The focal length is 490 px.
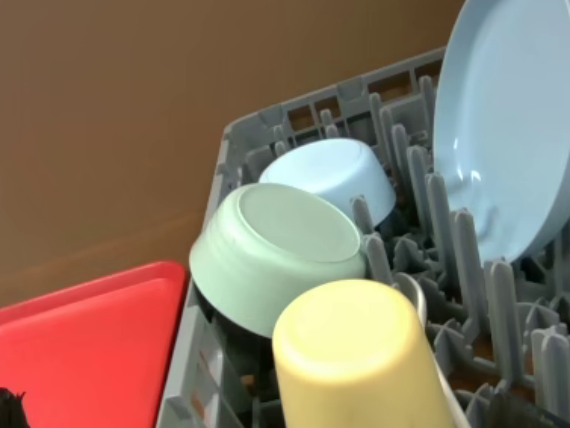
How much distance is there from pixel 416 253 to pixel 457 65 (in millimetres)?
144

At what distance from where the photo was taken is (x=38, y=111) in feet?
1.857

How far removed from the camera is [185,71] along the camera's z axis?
0.556m

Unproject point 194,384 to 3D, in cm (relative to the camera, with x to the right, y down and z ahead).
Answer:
(-4.5, 8.4, 23.6)

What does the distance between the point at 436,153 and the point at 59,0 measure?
1.370ft

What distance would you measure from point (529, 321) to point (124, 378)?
0.984 feet

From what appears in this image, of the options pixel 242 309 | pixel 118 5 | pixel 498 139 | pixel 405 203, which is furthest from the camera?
pixel 118 5

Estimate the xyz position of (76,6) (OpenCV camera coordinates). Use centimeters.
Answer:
(-22.4, -22.2, 51.8)

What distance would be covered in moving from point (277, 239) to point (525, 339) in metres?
0.152

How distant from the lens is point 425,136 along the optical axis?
54.0cm

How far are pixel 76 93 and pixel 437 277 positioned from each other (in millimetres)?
444

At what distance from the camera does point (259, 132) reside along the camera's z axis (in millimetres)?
569

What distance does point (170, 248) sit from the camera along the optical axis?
575mm

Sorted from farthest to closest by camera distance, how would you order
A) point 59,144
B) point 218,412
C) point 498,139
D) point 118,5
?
point 59,144, point 118,5, point 498,139, point 218,412

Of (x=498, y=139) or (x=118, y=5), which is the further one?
(x=118, y=5)

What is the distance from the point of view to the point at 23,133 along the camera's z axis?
0.578 m

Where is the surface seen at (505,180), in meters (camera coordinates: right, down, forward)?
(0.147, -0.022, 0.339)

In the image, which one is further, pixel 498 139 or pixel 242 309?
pixel 498 139

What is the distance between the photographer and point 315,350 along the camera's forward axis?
0.584 feet

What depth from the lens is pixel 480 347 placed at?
1.029 ft

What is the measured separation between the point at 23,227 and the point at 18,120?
151mm

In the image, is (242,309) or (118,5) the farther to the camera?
(118,5)

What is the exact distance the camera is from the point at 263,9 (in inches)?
20.98
